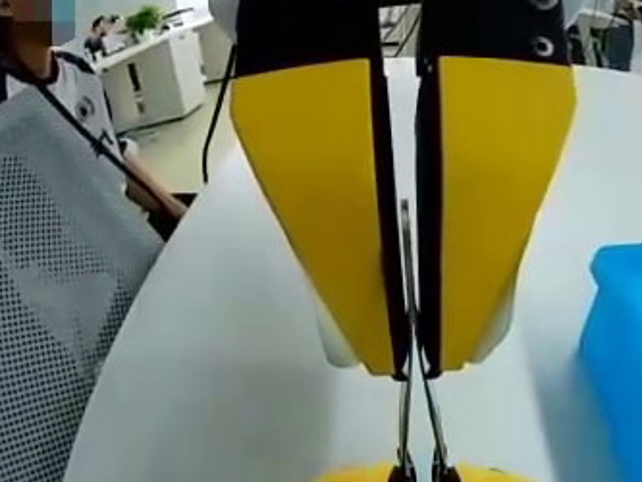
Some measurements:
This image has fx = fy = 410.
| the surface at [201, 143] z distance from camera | 101.5in |
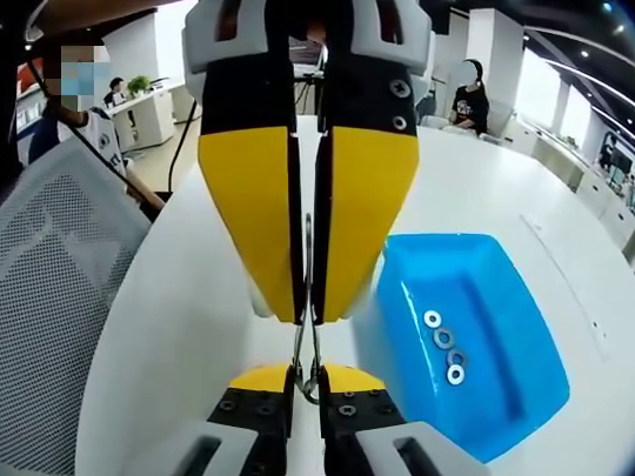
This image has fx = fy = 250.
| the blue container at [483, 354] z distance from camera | 6.1in |
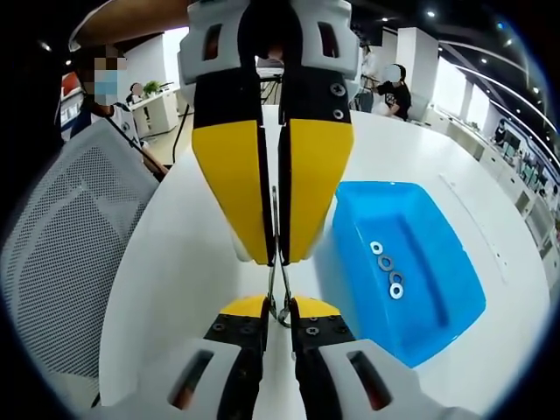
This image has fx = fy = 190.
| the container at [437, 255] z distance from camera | 5.6in |
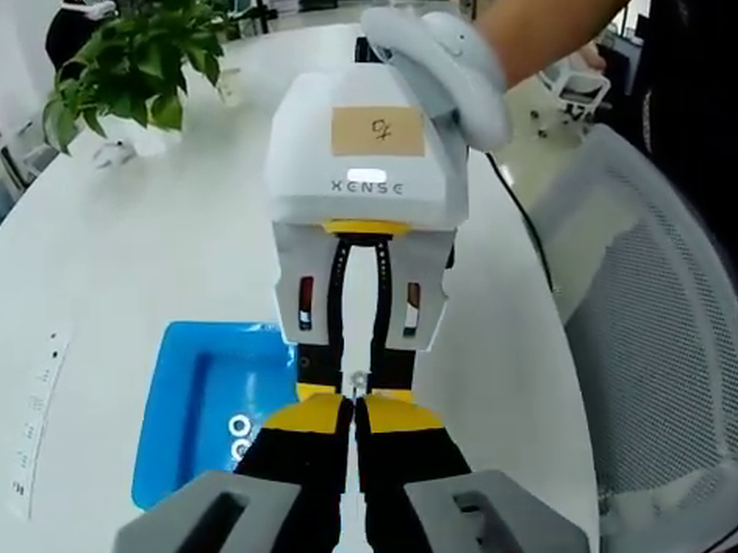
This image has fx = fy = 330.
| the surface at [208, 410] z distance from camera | 9.8in |
